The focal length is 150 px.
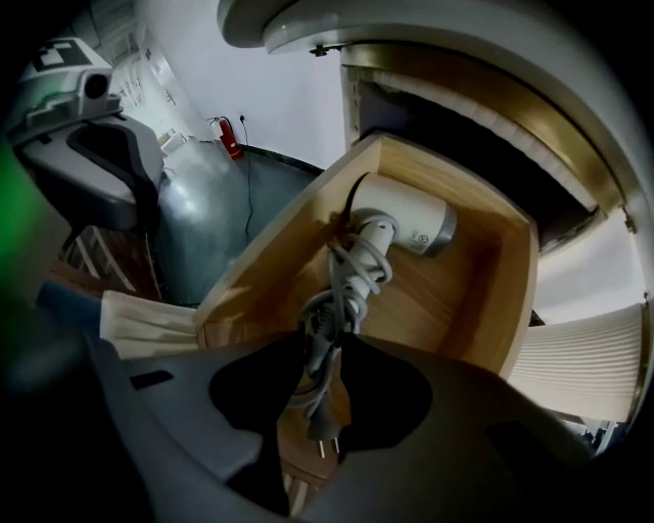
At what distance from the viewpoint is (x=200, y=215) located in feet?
4.131

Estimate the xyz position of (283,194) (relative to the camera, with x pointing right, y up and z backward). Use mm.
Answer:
(-331, 517, -1157)

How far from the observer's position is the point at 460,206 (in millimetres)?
150

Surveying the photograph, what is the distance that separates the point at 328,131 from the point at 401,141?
2.829ft

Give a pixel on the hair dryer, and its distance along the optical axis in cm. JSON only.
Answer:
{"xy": [410, 223], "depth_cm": 14.5}

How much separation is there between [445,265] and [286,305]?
22.3 centimetres

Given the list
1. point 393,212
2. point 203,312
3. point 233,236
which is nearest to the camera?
point 203,312

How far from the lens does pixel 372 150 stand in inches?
5.98

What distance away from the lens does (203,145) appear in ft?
6.280

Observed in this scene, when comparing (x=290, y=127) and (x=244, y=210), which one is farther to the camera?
(x=244, y=210)

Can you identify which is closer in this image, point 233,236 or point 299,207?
point 299,207

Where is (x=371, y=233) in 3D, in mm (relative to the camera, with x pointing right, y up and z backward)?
(43, 24, -140)

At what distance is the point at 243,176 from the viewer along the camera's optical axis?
4.394 feet

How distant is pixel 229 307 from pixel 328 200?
135 mm

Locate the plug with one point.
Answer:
(322,427)

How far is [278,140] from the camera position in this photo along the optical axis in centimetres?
103.8

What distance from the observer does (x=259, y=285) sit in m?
0.138

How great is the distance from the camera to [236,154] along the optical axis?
1472 millimetres

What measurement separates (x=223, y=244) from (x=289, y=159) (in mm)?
901
